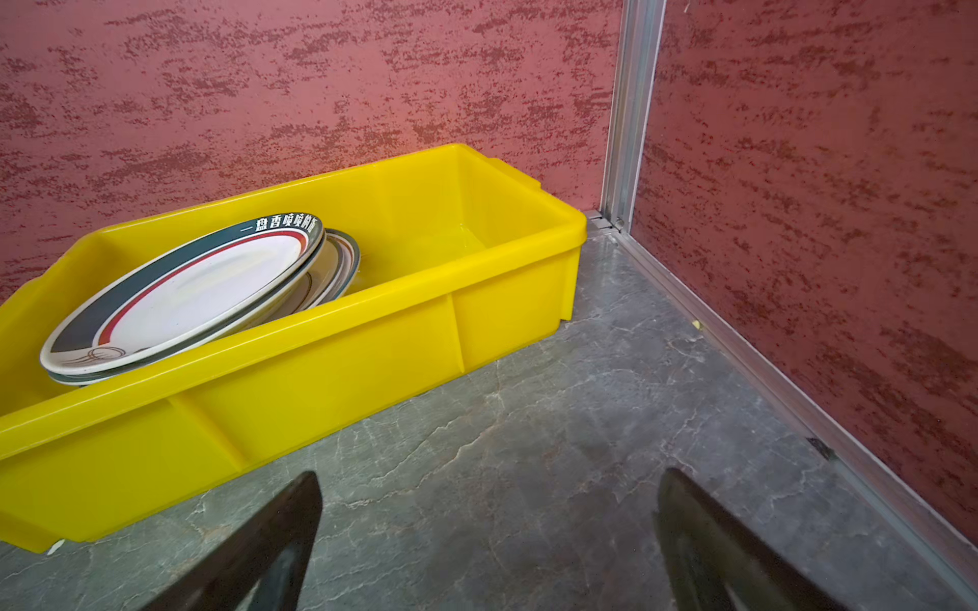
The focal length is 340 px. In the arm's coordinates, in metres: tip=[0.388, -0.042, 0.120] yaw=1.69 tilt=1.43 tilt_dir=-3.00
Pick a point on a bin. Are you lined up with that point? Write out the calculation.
Bin: at (317, 380)
Going straight down, the gripper lands: below the image
Gap right in the image ≈ -0.104 m
Gap up in the image ≈ 0.093 m
Image right, in the arm's axes = (cos(yaw), sin(yaw)) = (cos(1.69), sin(1.69)) = (-0.119, 0.993)
Image up, in the arm's axes = (-sin(yaw), cos(yaw)) = (-0.993, -0.119)
Move = gap right × image right + gap up × image up = -0.104 × (-0.119, 0.993) + 0.093 × (-0.993, -0.119) = (-0.080, -0.114) m
Goal = tip + move = (0.388, -0.042) + (-0.080, -0.114) = (0.308, -0.156) m
Length of the move = √((-0.080)² + (-0.114)²) = 0.139 m
Lined up (within 0.02 m)? 0.139 ≥ 0.02, so no
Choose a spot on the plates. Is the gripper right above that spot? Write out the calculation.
Plates: at (186, 296)
Going straight down, the gripper lands: below the image
Gap right in the image ≈ -0.239 m
Gap up in the image ≈ 0.176 m
Image right, in the arm's axes = (cos(yaw), sin(yaw)) = (cos(1.69), sin(1.69)) = (-0.119, 0.993)
Image up, in the arm's axes = (-sin(yaw), cos(yaw)) = (-0.993, -0.119)
Move = gap right × image right + gap up × image up = -0.239 × (-0.119, 0.993) + 0.176 × (-0.993, -0.119) = (-0.146, -0.258) m
Goal = tip + move = (0.388, -0.042) + (-0.146, -0.258) = (0.242, -0.300) m
Length of the move = √((-0.146)² + (-0.258)²) = 0.296 m
Lined up (within 0.02 m)? 0.296 ≥ 0.02, so no
